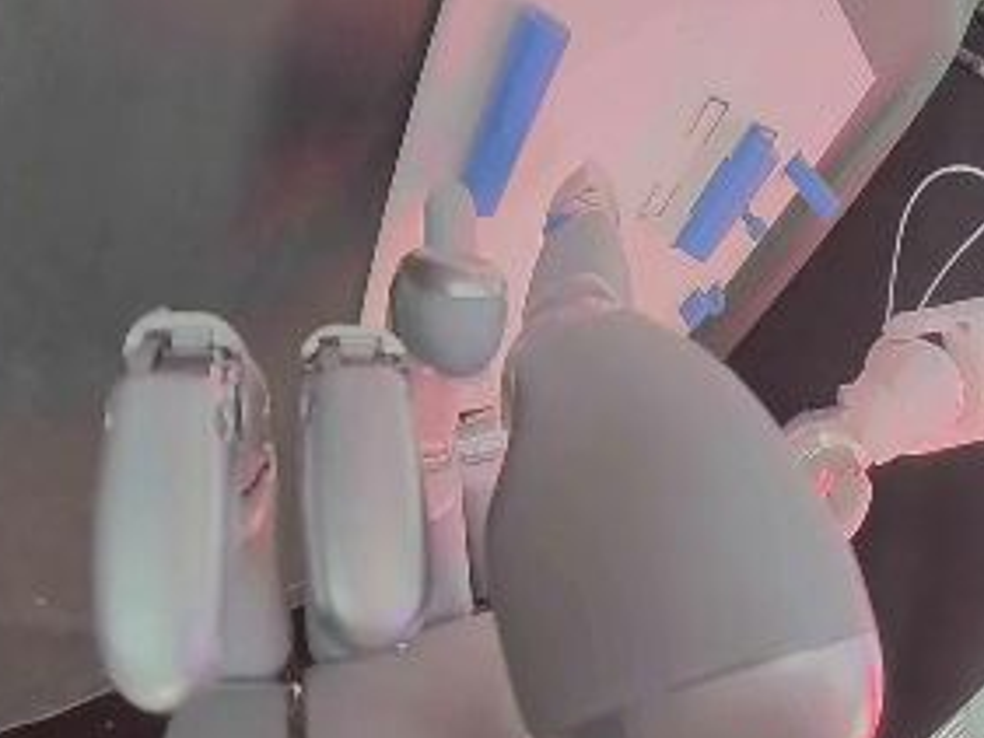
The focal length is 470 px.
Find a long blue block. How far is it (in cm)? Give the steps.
Pixel: (754, 162)
Edges: (686, 254), (770, 133)
Apparent size = √((770 - 686)² + (254 - 133)²) = 147 px
Real size ≈ 6.5 cm
Distance from the camera = focal length · real size / apparent size = 470 · 6.5 / 147 = 20.8 cm
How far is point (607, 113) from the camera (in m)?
0.163
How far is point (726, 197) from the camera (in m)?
0.216
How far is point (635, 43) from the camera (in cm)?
14.7
